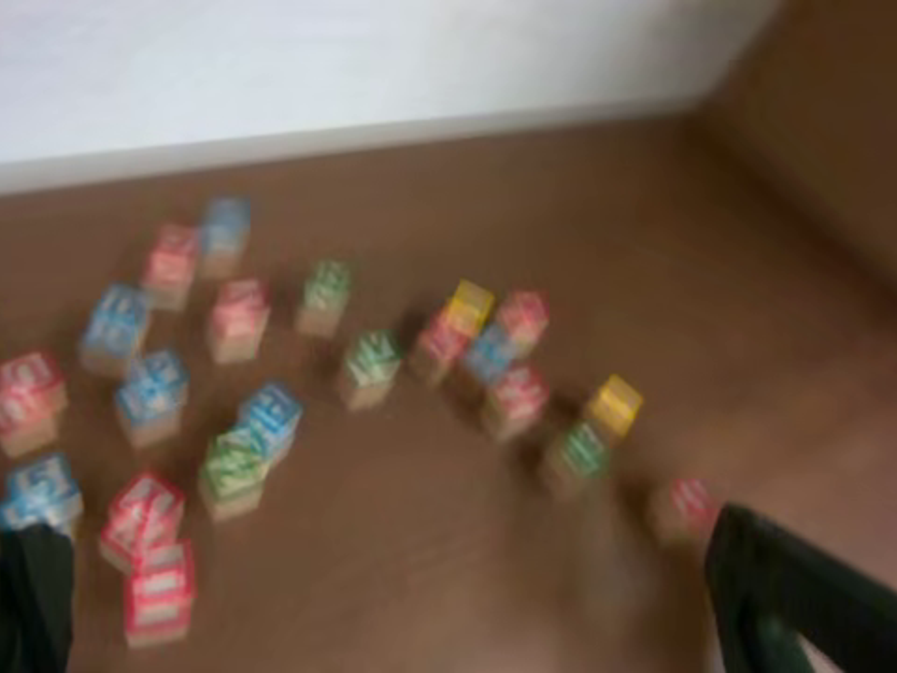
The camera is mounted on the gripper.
In a left-to-right scan of the image, is the yellow block at pixel column 613, row 410 met before or after the midpoint?
after
Using clock directions with 12 straight ahead, is the blue-topped block at pixel column 227, row 215 nearer 3 o'clock or 9 o'clock for someone behind the camera facing the same way?
9 o'clock
Which of the yellow block at pixel column 613, row 410 or the blue-topped block at pixel column 227, row 215 does not have the other one to its left, from the camera's view?
the blue-topped block
In a coordinate system for this image where y increases upward, would the blue-topped block at pixel column 227, row 215 get a higher y value than the green block at pixel column 234, row 466?
yes
If a hook dragged the green block at pixel column 234, row 466 horizontally until it lined up with the picture's centre, would it move right or left?
right
